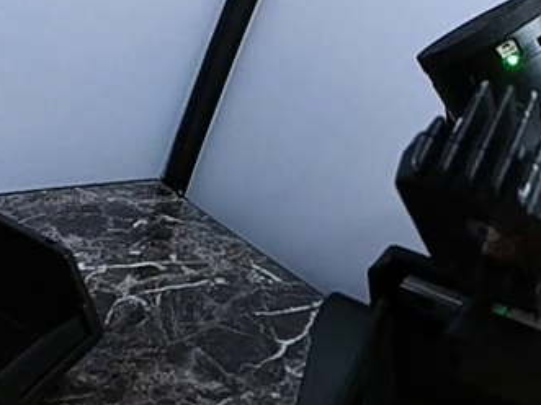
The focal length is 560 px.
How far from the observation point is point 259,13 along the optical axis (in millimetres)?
745

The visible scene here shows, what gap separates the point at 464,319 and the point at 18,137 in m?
0.565

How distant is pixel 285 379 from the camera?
0.458 metres

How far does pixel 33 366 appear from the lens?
0.312 m

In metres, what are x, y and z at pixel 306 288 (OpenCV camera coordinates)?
(0.041, 0.097, 0.630)

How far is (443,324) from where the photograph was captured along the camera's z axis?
0.544ft

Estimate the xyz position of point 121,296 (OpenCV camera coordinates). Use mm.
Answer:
(-133, 82, 483)

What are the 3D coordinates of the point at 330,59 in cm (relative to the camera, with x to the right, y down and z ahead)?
(7.4, -18.0, 68.6)

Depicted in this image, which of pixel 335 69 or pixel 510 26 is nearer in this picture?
pixel 510 26

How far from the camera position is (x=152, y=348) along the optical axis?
1.427 feet

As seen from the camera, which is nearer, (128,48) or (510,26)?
(510,26)

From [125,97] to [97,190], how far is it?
0.406 ft

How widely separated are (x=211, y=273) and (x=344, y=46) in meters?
0.320

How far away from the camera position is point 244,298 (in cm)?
56.0

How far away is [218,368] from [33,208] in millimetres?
276

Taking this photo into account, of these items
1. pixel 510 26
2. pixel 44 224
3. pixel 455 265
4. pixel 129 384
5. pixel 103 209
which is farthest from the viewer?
pixel 103 209

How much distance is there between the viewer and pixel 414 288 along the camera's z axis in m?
0.172

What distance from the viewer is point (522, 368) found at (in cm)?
13.7

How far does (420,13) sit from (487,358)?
1.801 feet

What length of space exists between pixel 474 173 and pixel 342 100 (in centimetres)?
60.1

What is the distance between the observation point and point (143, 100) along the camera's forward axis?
0.718 meters

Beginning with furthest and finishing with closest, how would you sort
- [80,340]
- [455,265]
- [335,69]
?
[335,69] → [80,340] → [455,265]

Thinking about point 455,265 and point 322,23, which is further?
point 322,23
